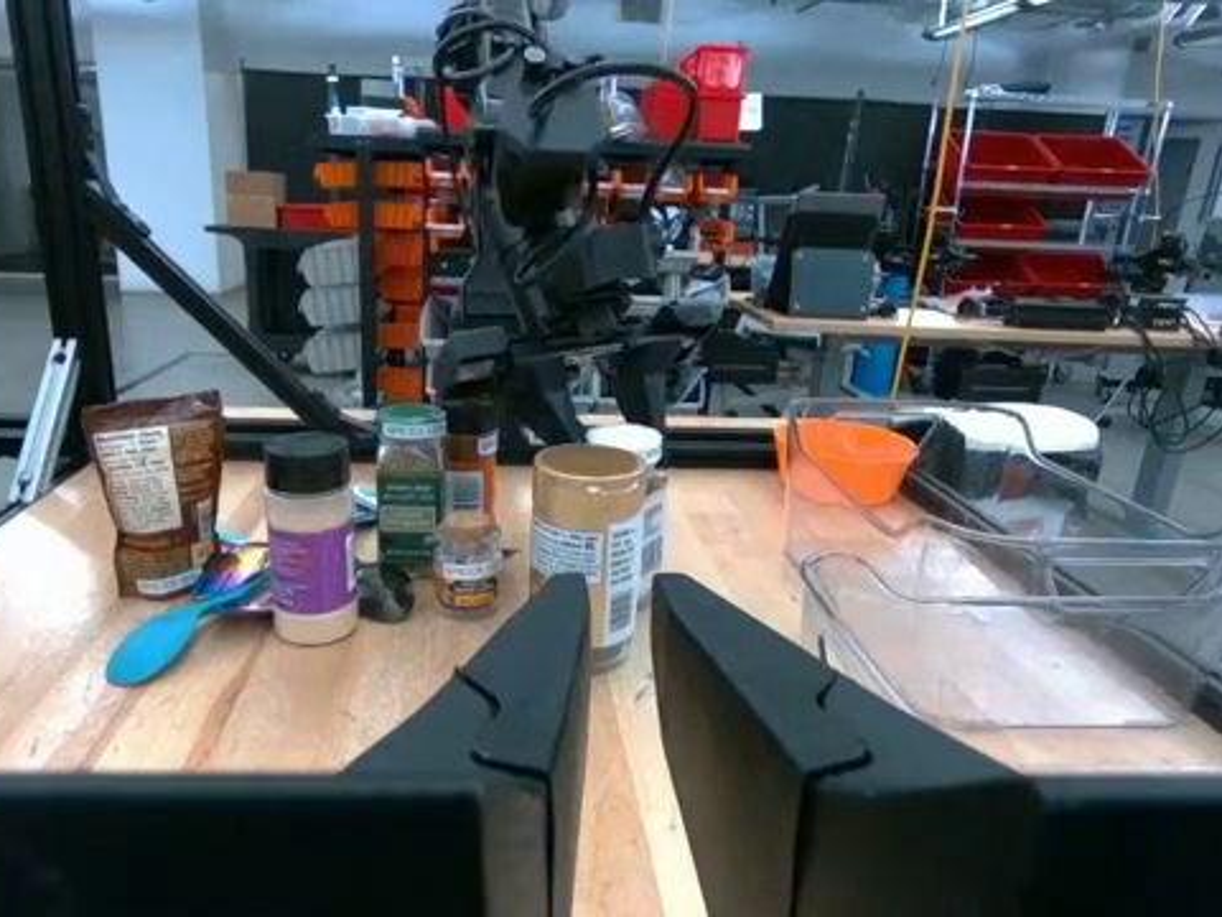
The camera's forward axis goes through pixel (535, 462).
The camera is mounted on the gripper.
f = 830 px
Q: in camera coordinates (x right, y down, z forward), what is the position of the black lid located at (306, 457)? use centimetres.
A: (-11.6, -0.4, 41.8)
